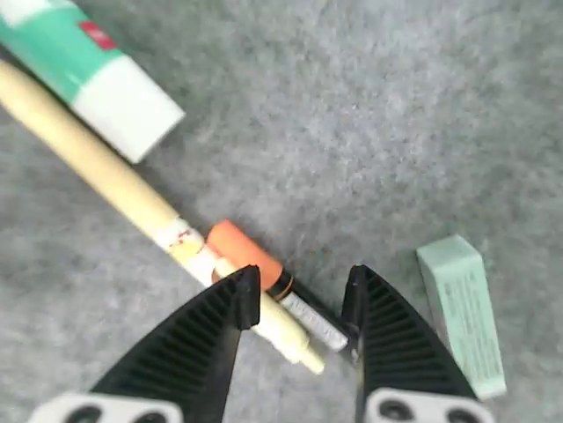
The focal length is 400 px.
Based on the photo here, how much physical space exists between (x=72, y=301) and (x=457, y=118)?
0.148m

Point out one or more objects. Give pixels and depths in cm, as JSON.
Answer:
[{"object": "pale green eraser", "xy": [461, 313], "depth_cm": 13.8}, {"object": "cream pencil", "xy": [106, 172], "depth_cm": 12.2}, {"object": "orange-capped pen", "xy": [255, 261], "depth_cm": 13.3}, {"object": "glue stick", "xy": [79, 70], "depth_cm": 10.5}]

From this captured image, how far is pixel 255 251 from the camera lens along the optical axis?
0.133 meters

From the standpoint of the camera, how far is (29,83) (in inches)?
4.46

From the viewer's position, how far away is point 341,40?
12.1cm

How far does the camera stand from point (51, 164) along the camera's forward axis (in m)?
0.127

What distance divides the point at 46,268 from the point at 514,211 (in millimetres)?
166

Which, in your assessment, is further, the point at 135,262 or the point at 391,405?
the point at 135,262

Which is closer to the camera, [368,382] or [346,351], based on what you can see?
[368,382]

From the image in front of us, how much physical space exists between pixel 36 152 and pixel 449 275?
14.0 centimetres

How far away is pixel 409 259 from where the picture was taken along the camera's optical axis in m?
0.146

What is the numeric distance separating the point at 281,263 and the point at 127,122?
6.9 centimetres

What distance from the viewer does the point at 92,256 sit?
0.138 meters

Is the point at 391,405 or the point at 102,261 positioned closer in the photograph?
the point at 391,405

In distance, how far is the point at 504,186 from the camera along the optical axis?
0.456ft

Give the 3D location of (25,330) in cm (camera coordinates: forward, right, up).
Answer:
(14.6, -9.7, -4.3)

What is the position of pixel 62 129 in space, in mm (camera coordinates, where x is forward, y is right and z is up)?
(116, -66, 24)

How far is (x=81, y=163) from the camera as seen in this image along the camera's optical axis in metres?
0.119
